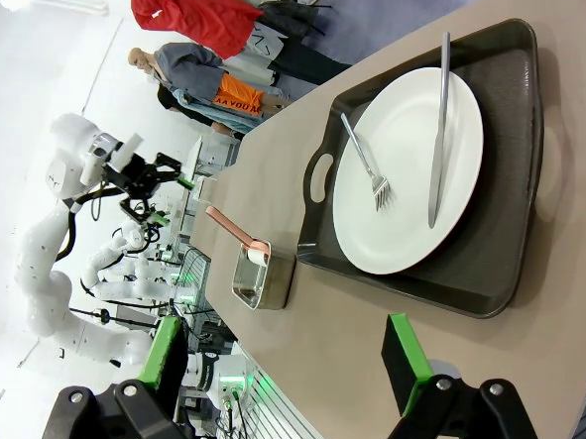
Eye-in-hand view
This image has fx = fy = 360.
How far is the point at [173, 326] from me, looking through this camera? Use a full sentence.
In this image, the depth of the point at [173, 326] is roughly 0.4 feet.

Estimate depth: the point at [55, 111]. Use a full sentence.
The camera sees the point at [55, 111] at a depth of 12.6 feet.

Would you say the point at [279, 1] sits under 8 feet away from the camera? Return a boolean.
False

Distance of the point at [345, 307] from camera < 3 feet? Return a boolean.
True

